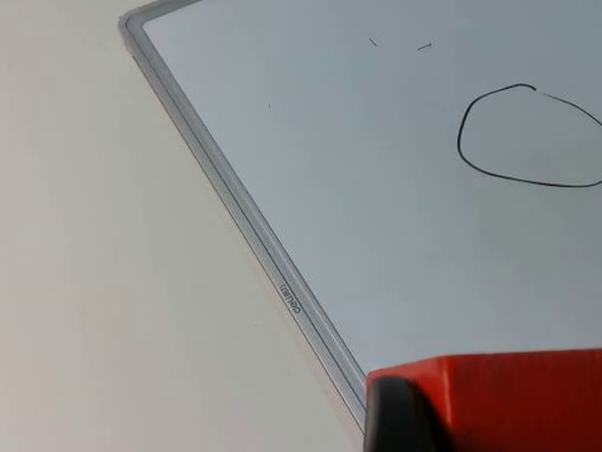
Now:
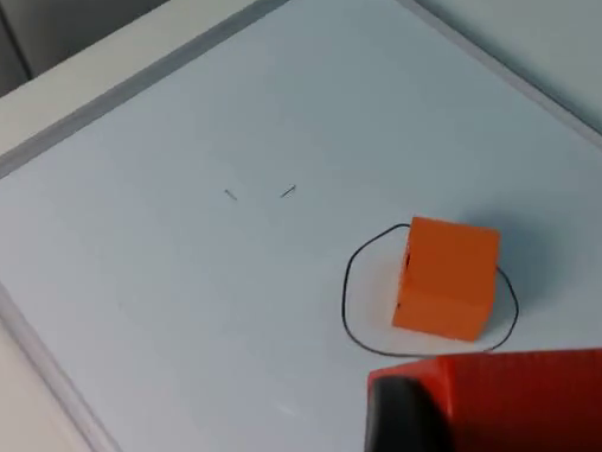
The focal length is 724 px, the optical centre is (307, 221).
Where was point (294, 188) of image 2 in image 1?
[430, 45]
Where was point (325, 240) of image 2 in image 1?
[451, 87]
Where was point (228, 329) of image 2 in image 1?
[355, 139]
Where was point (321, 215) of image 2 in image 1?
[451, 68]
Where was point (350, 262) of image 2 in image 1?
[470, 106]
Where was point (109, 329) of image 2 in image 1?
[256, 124]
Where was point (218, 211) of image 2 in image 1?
[360, 54]
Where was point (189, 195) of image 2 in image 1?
[337, 39]
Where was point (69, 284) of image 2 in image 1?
[228, 87]
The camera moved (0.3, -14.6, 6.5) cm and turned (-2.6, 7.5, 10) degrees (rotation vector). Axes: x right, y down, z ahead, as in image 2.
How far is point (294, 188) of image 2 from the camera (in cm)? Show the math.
In image 1: (430, 45)
Lens distortion: small
Without the rotation = (430, 45) rotated by (2.6, -7.5, -10) degrees = (300, 1)
Shift in y = 1 - 188 = -187 px
Pixels from centre = 1 - 221 = -220 px
Depth = (focal length · move down - pixels from centre · move ahead) / shift = (724 · (-14.6) - (-220) · 6.5) / (-187) = (-10570.4 - (-1430)) / (-187) = -9140.4 / (-187) = 48.9 cm
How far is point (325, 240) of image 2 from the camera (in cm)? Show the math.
In image 1: (451, 87)
Lens distortion: small
Without the rotation = (451, 87) rotated by (2.6, -7.5, -10) degrees = (328, 40)
Shift in y = 40 - 240 = -200 px
Pixels from centre = 40 - 221 = -181 px
Depth = (focal length · move down - pixels from centre · move ahead) / shift = (724 · (-14.6) - (-181) · 6.5) / (-200) = (-10570.4 - (-1176.5)) / (-200) = -9393.9 / (-200) = 47.0 cm
